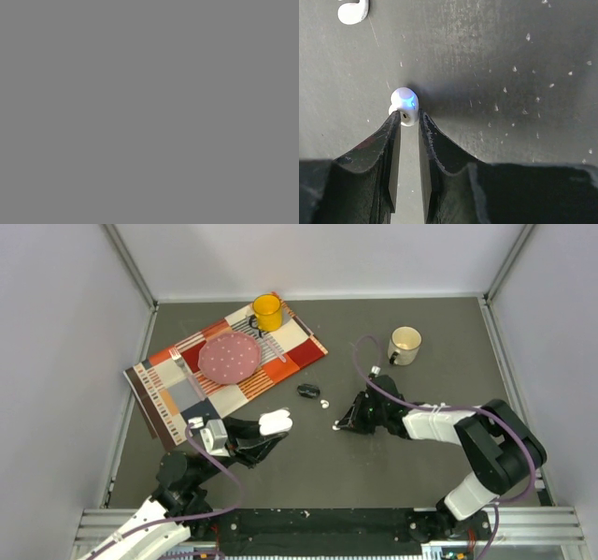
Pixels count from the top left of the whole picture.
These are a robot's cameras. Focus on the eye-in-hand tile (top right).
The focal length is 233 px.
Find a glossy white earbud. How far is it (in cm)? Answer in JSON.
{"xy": [404, 103], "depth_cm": 14.3}
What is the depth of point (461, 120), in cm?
13.6
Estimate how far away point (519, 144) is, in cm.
11.8
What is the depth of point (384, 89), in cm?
17.2
